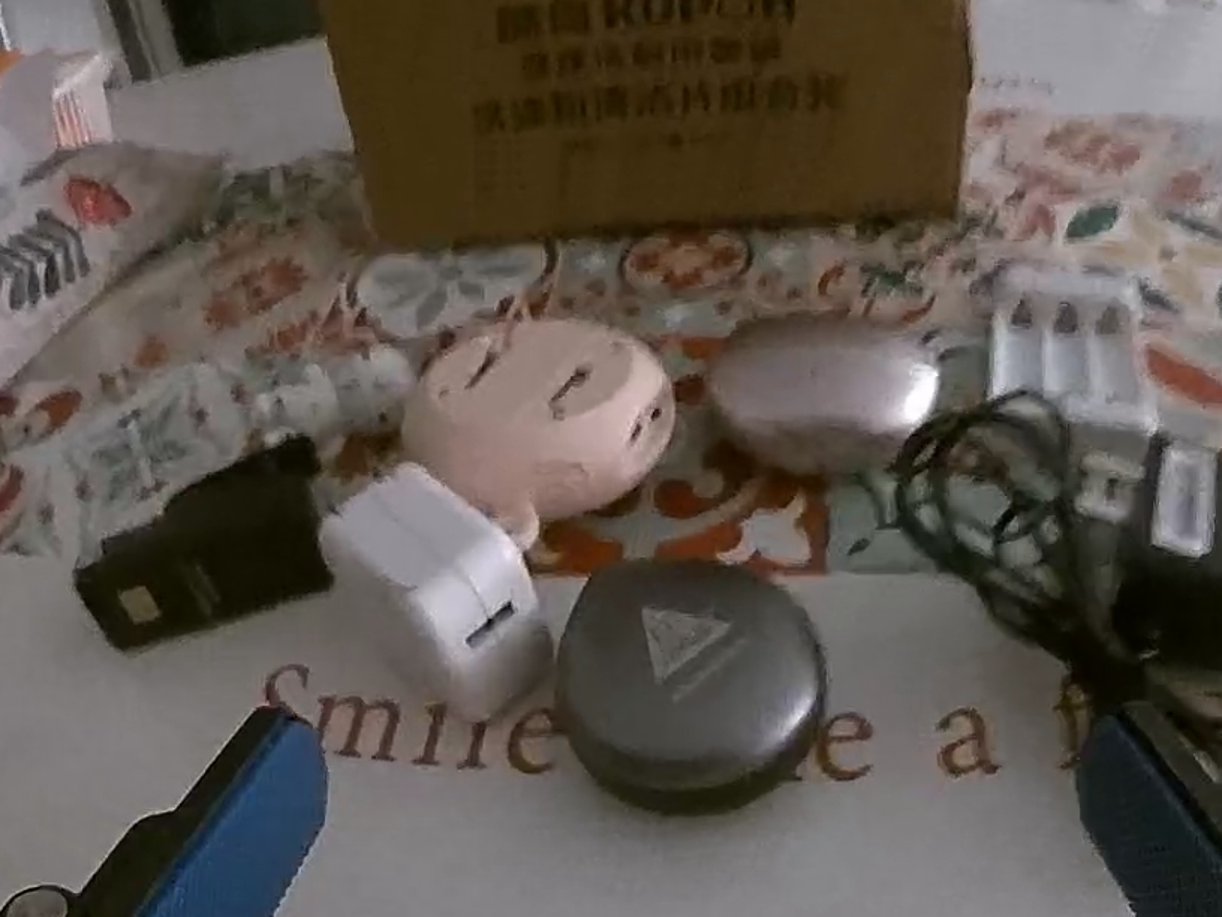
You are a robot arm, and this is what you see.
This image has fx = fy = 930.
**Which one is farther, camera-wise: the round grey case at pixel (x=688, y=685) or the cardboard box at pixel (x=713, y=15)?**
the cardboard box

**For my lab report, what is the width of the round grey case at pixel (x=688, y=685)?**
51mm

